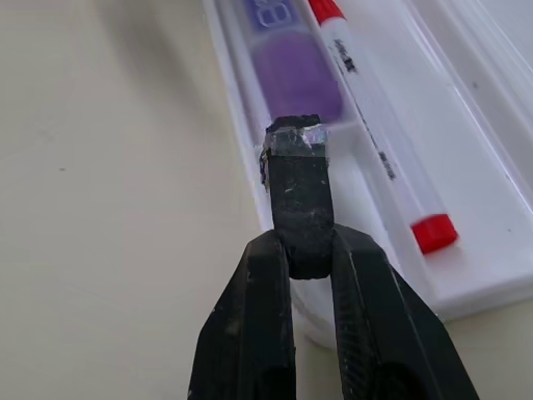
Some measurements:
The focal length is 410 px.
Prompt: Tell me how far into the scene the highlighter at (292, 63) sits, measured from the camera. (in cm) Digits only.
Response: 15.5

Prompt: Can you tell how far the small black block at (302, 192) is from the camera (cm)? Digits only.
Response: 9.8

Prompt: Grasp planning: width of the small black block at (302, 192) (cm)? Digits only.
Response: 1.4

